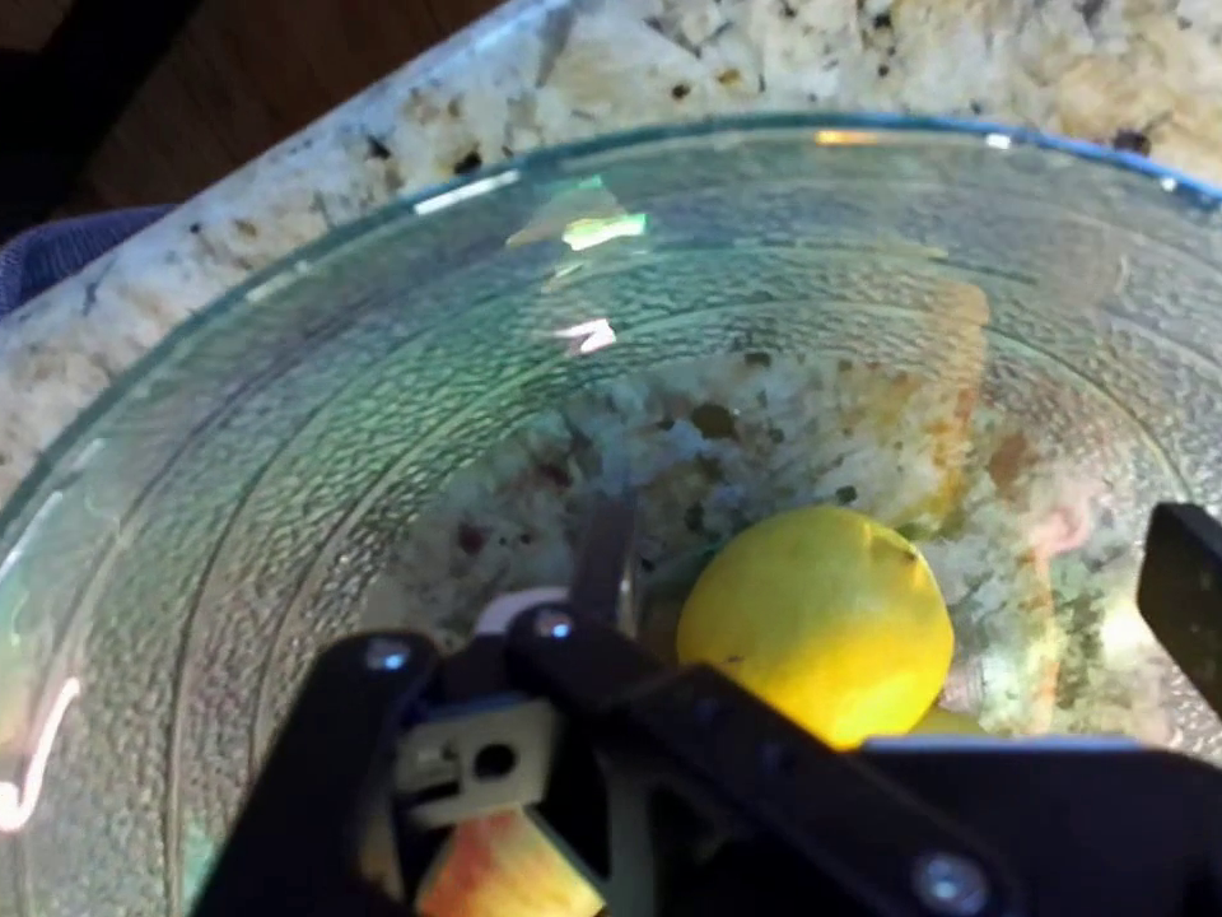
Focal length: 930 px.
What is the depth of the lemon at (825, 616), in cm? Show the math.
Physical size ~ 5.6 cm
Endpoints: (716, 556), (942, 682)
Size in the image = sqrt((942 - 716)**2 + (682 - 556)**2) = 259 px
Distance from the camera = focal length * physical size / size in the image = 930 * 5.6 / 259 = 20.1 cm
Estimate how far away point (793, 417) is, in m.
0.233
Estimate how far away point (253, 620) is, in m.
0.191
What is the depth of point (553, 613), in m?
0.115
